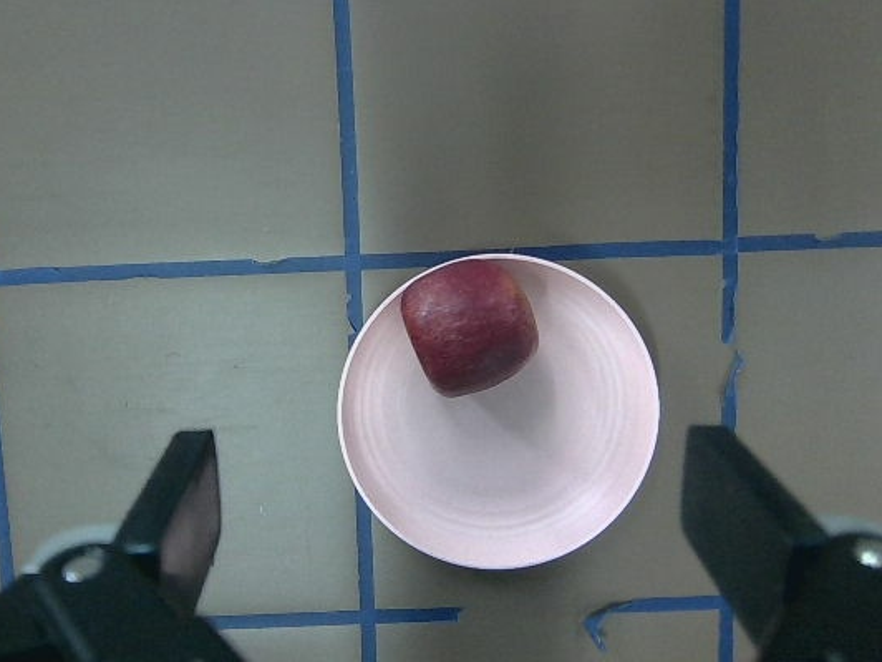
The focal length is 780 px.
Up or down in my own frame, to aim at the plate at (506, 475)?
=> Nudge it down.
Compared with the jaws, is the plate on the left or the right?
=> Right, that's it.
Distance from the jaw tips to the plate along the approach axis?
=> The plate: 31.8 cm.
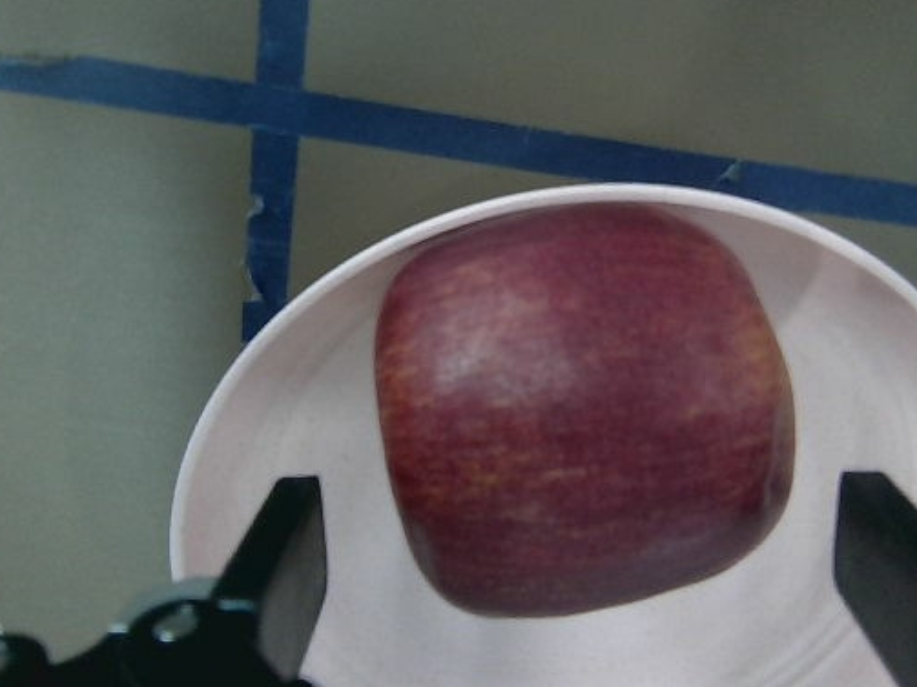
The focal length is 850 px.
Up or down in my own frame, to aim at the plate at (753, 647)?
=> Nudge it down.
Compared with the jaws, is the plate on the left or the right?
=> Right, that's it.
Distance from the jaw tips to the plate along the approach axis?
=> The plate: 6.9 cm.
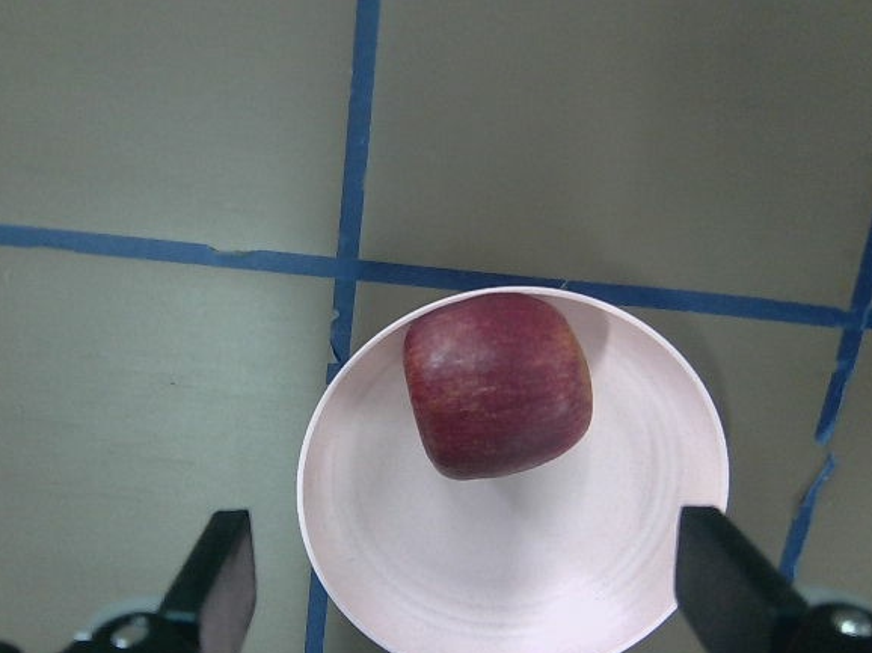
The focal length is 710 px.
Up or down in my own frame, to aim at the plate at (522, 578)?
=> Nudge it down.
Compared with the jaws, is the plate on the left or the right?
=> Right, that's it.
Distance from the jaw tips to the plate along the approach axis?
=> The plate: 18.2 cm.
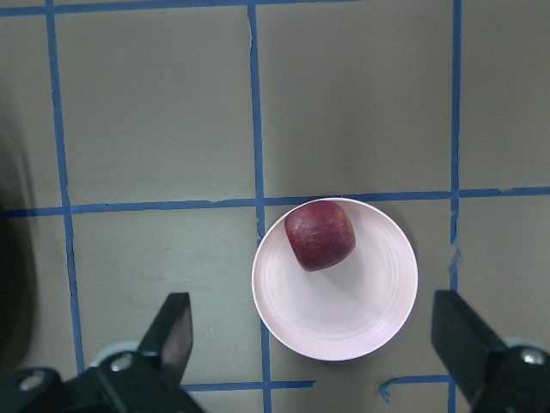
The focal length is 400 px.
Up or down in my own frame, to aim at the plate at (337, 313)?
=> Nudge it down.
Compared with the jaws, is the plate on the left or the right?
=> Right, that's it.
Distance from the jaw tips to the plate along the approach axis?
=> The plate: 31.9 cm.
